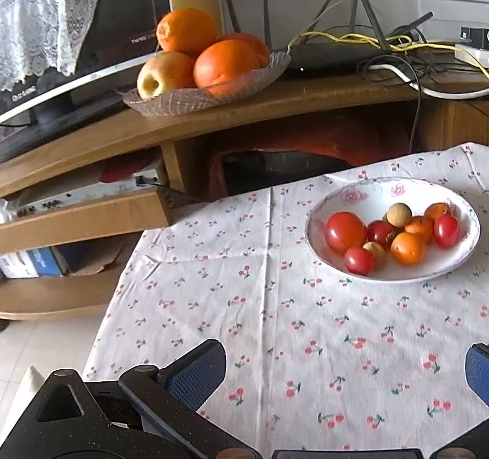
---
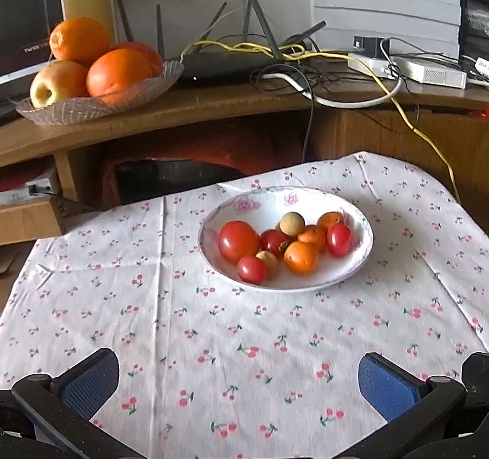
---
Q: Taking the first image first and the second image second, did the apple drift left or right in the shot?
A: left
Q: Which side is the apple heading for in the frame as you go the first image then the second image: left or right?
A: left
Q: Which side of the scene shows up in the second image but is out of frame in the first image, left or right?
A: right
